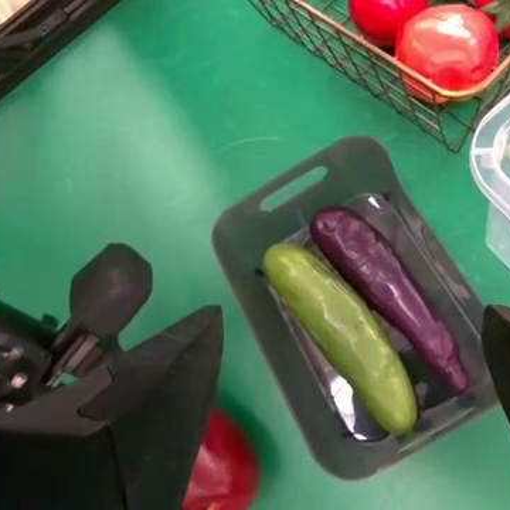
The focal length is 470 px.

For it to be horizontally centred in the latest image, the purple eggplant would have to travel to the left.
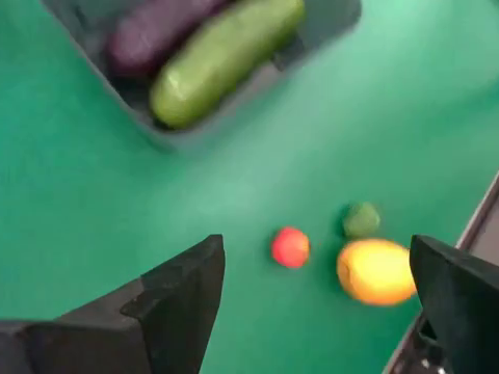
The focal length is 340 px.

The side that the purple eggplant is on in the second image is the left.
